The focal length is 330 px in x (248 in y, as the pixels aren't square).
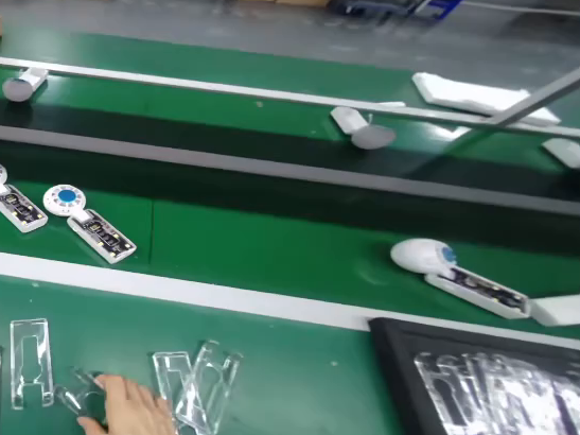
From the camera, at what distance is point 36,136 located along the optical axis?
462 mm

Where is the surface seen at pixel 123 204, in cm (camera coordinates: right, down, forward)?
(-23.1, -2.4, 52.3)

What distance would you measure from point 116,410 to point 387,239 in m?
0.554

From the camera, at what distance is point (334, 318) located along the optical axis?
1.869 feet

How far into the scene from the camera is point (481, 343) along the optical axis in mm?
647

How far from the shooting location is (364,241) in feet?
2.319

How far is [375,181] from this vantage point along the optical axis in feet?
2.503

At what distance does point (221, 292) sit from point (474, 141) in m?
0.979

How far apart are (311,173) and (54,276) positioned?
1.649ft

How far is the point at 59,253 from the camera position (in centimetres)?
42.0

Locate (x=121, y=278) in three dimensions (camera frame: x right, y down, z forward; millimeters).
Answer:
(-196, 119, 436)

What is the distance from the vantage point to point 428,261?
27.11 inches

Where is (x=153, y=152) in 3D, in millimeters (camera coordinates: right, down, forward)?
(-199, -152, 579)

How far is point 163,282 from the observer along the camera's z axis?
469 millimetres

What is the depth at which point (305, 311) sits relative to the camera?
0.558 metres
